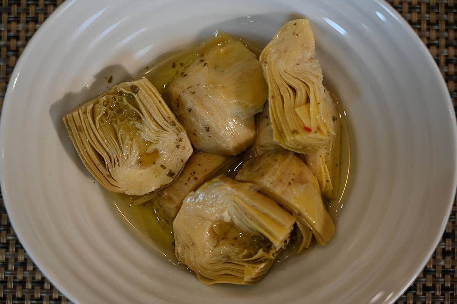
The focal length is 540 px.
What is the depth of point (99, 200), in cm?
21.5
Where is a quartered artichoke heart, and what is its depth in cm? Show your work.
Position in the image: (296, 89)
Edge pixels: (286, 23), (305, 152)
Size in the image = √((305 - 286)² + (152 - 23)²) = 130 px
Actual size ≈ 4.7 cm
Distance = focal length · actual size / size in the image = 540 · 4.7 / 130 = 19.5 cm
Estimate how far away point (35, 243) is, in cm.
18.9
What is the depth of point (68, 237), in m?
0.198
